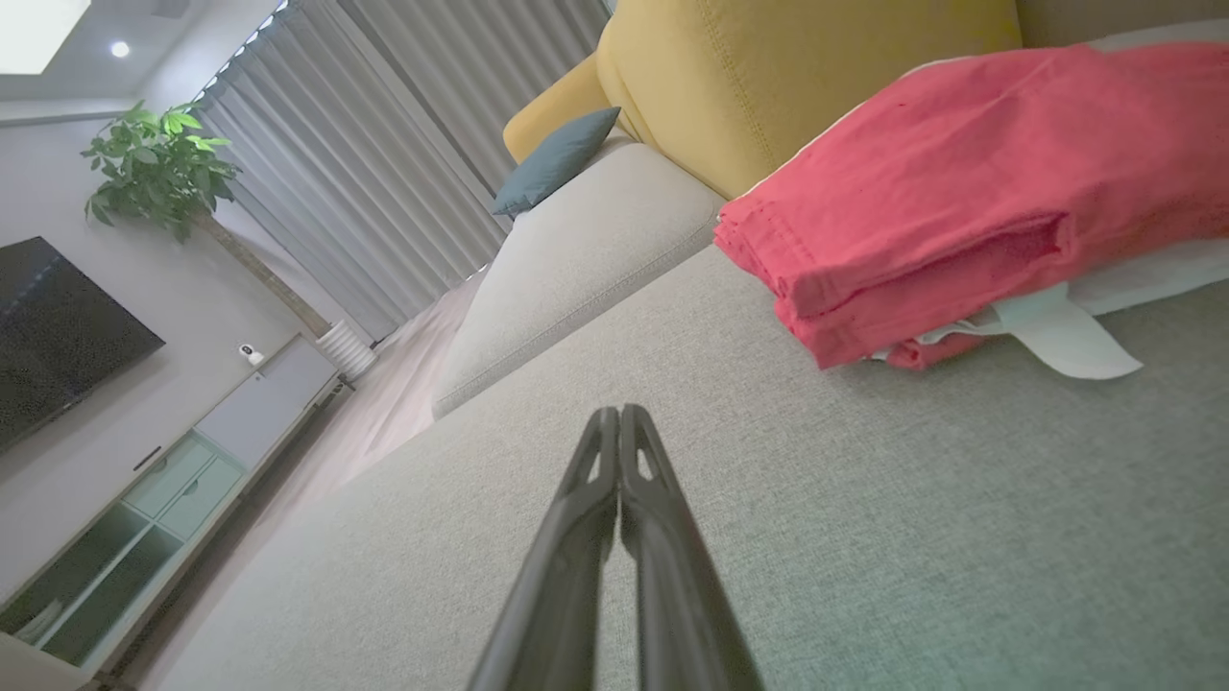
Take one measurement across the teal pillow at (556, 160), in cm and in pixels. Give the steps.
Physical span ~ 53.9 cm
Opposite edges: (503, 214), (609, 108)
Span in the image = sqrt((609 - 503)**2 + (214 - 108)**2) = 150 px
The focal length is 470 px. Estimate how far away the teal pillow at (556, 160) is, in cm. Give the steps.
Distance = focal length * physical span / span in the image = 470 * 53.9 / 150 = 168.9 cm
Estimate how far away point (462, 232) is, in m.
3.726
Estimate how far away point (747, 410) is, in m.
0.228
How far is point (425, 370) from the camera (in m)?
2.378
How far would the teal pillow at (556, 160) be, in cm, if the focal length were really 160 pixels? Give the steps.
Distance = focal length * physical span / span in the image = 160 * 53.9 / 150 = 57.5 cm
